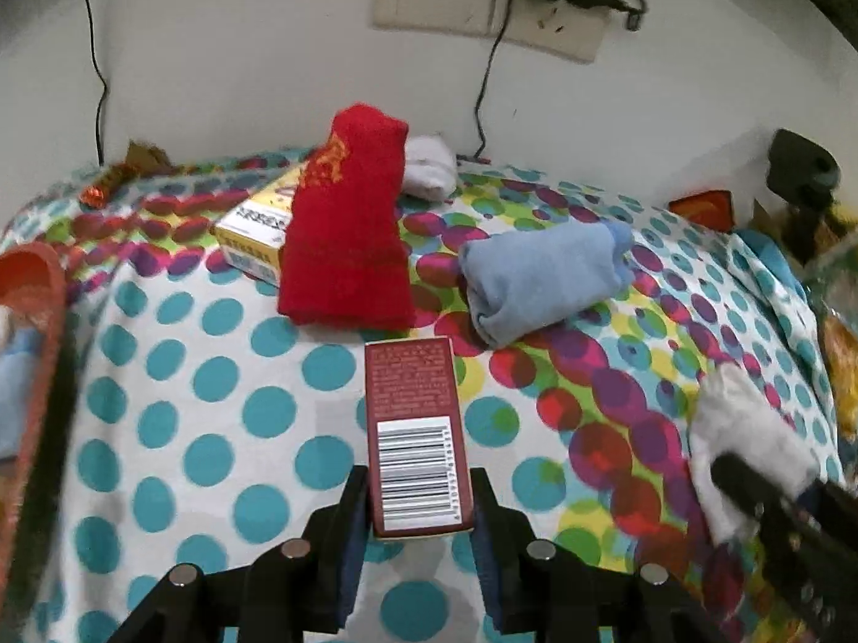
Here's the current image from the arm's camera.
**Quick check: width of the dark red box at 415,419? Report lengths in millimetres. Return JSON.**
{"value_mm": 29}

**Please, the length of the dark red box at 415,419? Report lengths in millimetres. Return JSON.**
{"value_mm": 60}

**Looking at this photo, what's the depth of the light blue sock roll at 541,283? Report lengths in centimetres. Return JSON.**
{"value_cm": 16.1}

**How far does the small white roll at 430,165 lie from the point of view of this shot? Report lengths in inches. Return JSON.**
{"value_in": 8.5}

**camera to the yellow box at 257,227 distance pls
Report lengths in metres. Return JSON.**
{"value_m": 0.175}

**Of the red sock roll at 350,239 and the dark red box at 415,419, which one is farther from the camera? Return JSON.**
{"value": "red sock roll"}

